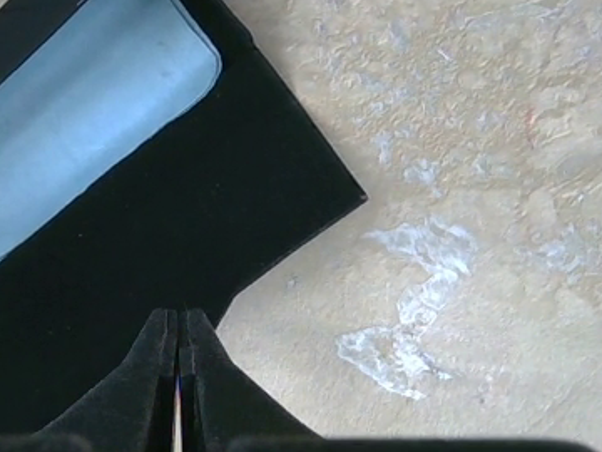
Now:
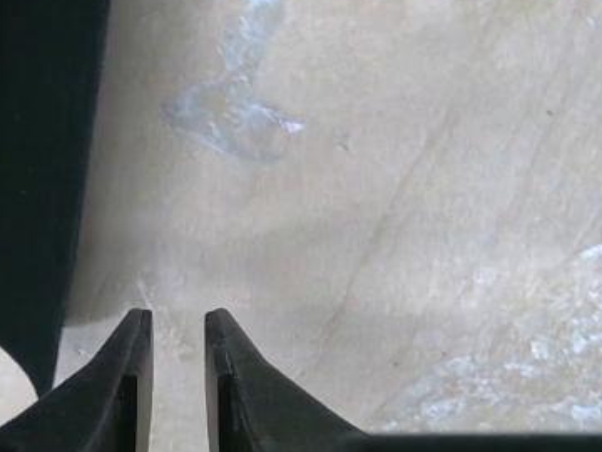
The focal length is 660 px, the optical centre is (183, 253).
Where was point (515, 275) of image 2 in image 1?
out of view
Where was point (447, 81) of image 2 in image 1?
[576, 368]
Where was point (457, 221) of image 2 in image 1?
out of view
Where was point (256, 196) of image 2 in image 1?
[399, 422]
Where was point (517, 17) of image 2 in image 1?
out of view
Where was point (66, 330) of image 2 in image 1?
out of view
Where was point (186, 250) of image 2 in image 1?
hidden
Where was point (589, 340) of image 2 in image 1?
out of view
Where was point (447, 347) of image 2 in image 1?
out of view
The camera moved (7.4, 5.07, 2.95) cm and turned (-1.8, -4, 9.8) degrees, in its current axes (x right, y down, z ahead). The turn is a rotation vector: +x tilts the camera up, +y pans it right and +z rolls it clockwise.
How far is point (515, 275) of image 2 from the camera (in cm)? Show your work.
Match in image 1: out of view, so can't triangulate
Depth ≈ 17.8 cm
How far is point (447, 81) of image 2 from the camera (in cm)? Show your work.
Match in image 1: (576, 368)
Lens distortion: too large to triangulate
Depth ≈ 16.6 cm
